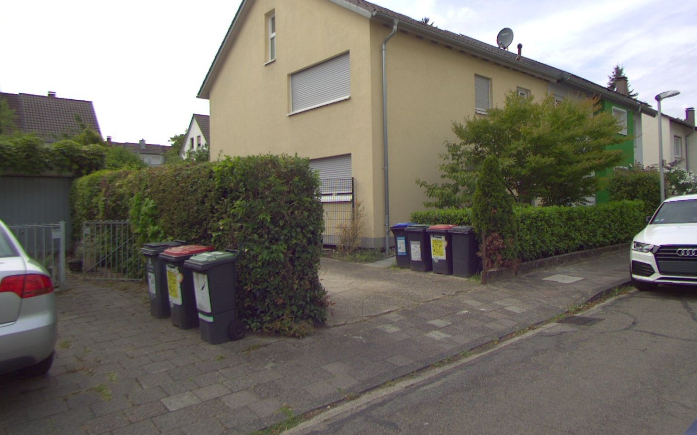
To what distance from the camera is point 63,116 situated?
38.3 meters

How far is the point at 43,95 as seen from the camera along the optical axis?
39.0 metres

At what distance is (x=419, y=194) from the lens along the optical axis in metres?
12.6

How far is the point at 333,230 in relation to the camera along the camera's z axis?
12703mm

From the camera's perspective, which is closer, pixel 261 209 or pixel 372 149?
pixel 261 209

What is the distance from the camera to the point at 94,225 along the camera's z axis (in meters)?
10.6

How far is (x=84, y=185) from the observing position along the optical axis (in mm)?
10938

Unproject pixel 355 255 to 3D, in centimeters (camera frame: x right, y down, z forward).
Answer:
(15, 85, 1077)

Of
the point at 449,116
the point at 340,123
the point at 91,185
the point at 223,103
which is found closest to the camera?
the point at 91,185

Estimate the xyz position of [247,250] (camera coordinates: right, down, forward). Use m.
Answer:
(-1.13, 0.35, 5.12)

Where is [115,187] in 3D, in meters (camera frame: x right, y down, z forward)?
(-4.48, -0.55, 8.79)

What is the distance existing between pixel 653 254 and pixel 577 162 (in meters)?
3.68

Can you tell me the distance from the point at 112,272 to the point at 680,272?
992cm

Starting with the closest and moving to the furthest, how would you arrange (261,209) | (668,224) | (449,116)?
(261,209)
(668,224)
(449,116)

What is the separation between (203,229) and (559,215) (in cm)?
743

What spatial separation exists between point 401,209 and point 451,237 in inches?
135

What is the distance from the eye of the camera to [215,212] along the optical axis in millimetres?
5545

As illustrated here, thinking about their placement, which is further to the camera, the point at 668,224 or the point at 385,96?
the point at 385,96

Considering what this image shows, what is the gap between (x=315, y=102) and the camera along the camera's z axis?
1330cm

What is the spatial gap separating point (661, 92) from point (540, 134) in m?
6.44

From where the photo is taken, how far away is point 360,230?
1141cm

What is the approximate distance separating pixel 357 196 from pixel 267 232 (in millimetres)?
6889
